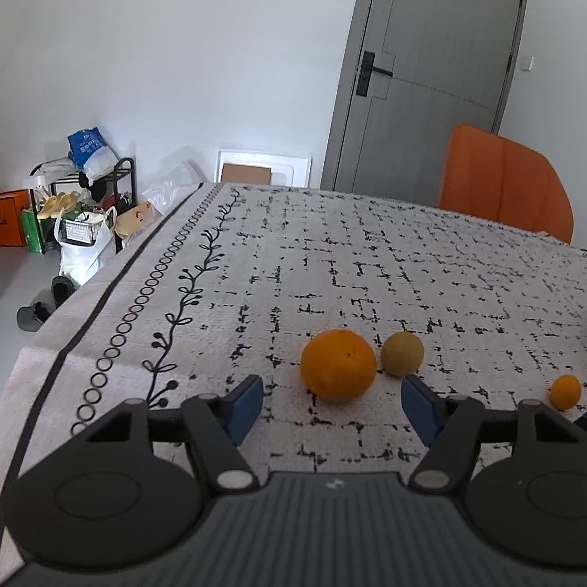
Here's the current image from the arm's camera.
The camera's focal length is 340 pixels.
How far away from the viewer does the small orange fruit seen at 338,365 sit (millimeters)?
About 159 mm from the camera.
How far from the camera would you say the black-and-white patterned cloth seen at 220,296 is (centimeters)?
Roughly 22.4 cm.
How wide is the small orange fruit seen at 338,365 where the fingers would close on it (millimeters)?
About 39 mm across.
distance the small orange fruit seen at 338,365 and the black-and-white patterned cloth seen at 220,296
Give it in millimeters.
Estimated: 109 mm.
